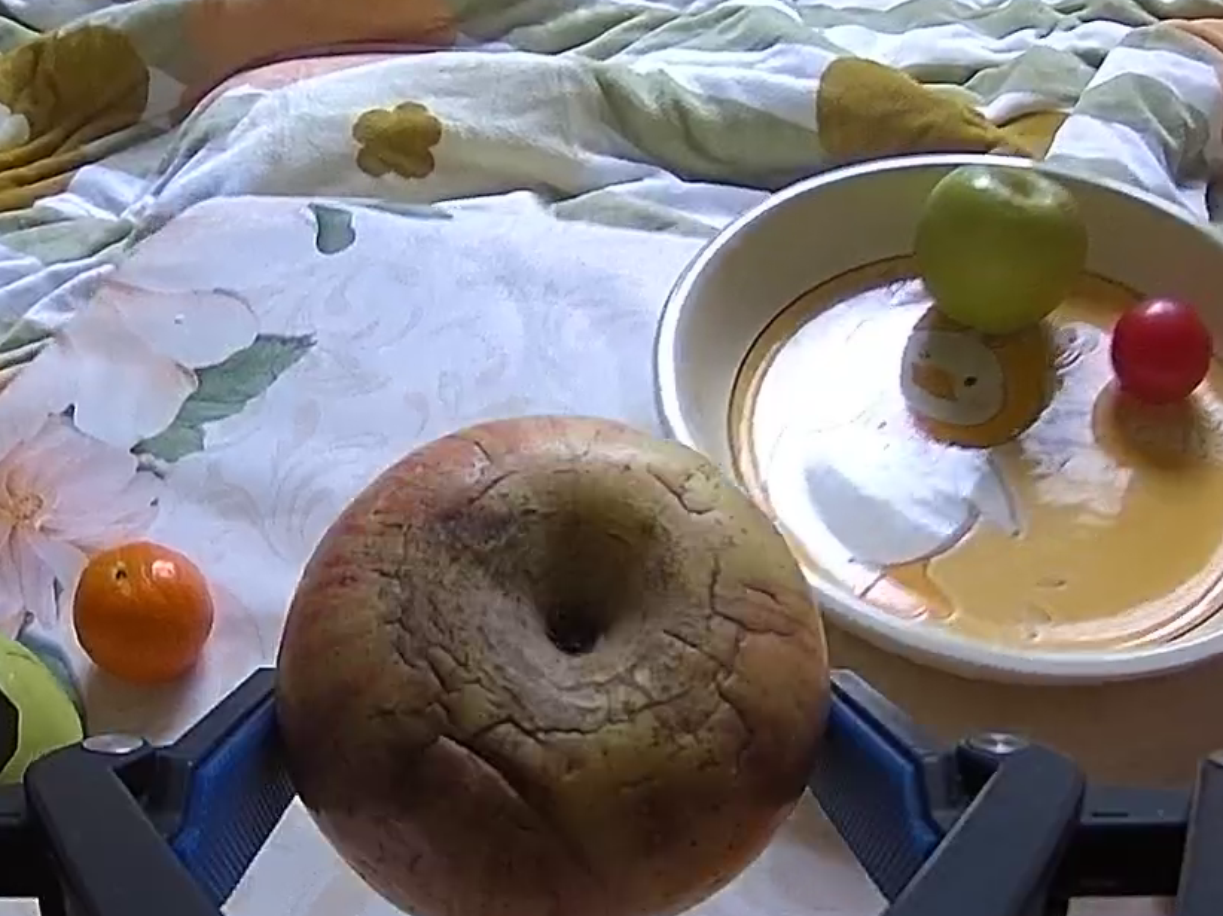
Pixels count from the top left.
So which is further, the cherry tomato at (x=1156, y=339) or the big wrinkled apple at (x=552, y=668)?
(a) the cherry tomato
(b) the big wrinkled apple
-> (a) the cherry tomato
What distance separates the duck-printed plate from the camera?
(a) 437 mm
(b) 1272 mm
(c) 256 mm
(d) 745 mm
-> (c) 256 mm
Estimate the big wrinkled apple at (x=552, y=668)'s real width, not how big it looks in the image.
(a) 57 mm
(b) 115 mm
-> (a) 57 mm
